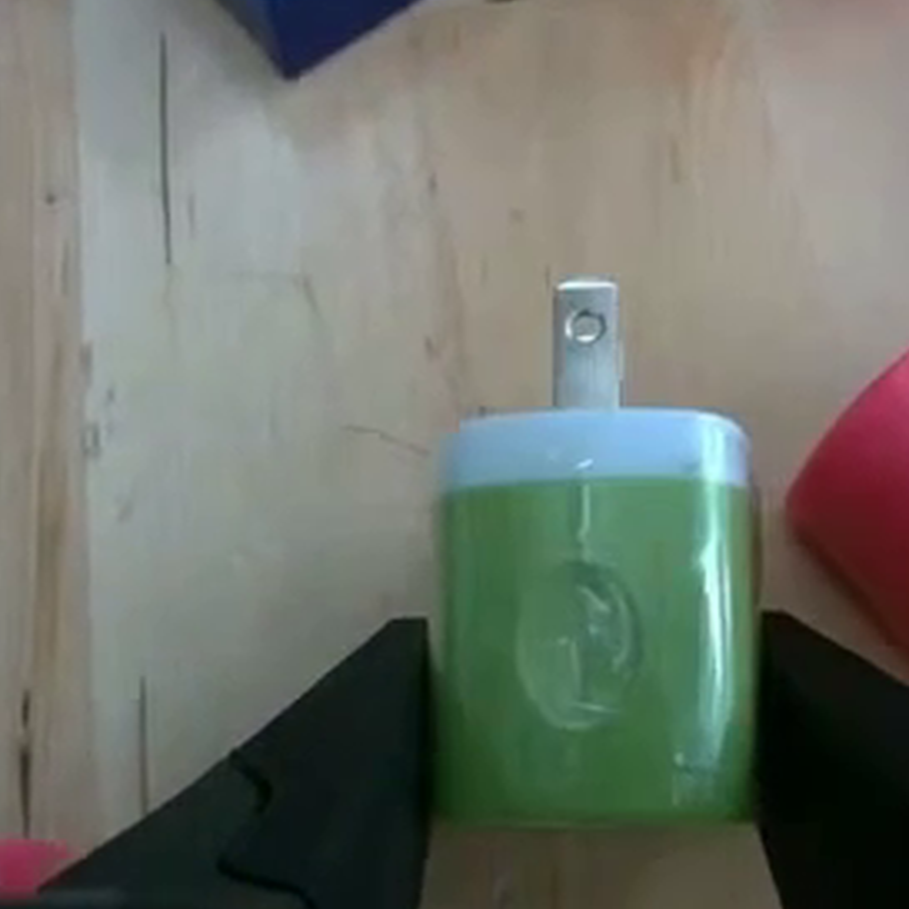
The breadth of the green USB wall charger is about 2.7 cm.
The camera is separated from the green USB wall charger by 9.1 cm.
